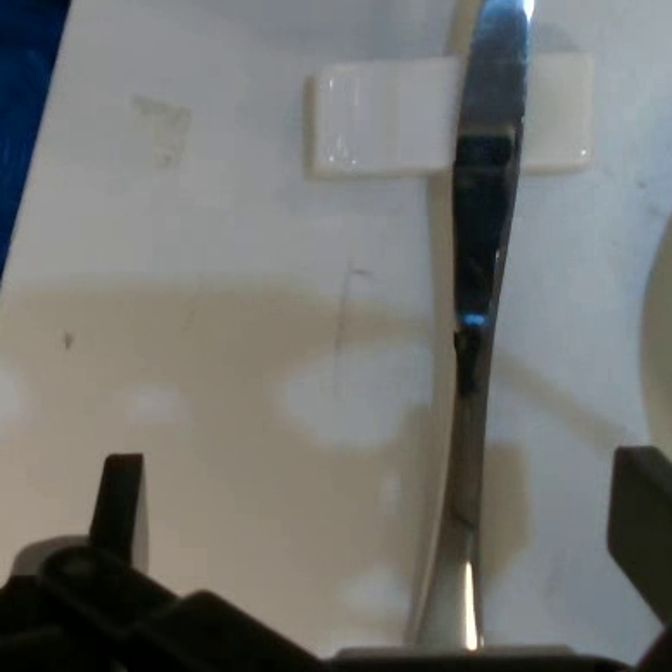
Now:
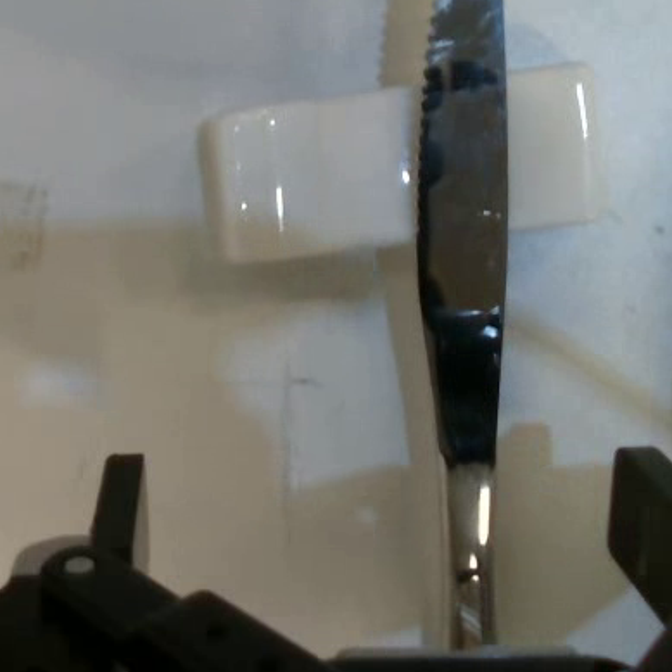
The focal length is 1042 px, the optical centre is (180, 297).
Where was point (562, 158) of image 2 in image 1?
[566, 118]
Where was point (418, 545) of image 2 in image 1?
[432, 405]
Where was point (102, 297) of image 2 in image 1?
[220, 196]
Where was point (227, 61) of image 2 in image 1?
[333, 32]
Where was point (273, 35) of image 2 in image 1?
[369, 16]
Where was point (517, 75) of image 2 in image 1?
[540, 56]
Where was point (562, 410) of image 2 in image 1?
[553, 314]
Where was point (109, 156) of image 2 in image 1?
[239, 93]
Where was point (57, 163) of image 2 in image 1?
[201, 95]
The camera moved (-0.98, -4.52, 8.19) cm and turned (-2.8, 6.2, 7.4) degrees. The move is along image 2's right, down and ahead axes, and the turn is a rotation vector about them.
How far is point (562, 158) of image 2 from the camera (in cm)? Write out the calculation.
In image 1: (566, 118)
Lens distortion: small
With the camera's turn undone = (566, 118) rotated by (2.8, -6.2, -7.4) degrees = (417, 32)
Shift in x = 417 - 562 = -145 px
Pixels from centre = 417 - 180 = 237 px
Depth = (focal length · move right - pixels from centre · move ahead) / shift = (1042 · (-0.98) - 237 · 8.19) / (-145) = (-1021.16 - 1941.03) / (-145) = -2962.19 / (-145) = 20.4 cm
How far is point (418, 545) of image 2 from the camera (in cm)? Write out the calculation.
In image 1: (432, 405)
Lens distortion: small
With the camera's turn undone = (432, 405) rotated by (2.8, -6.2, -7.4) degrees = (323, 327)
Shift in y = 327 - 545 = -218 px
Pixels from centre = 327 - 297 = 30 px
Depth = (focal length · move down - pixels from centre · move ahead) / shift = (1042 · (-4.52) - 30 · 8.19) / (-218) = (-4709.84 - 245.7) / (-218) = -4955.54 / (-218) = 22.7 cm
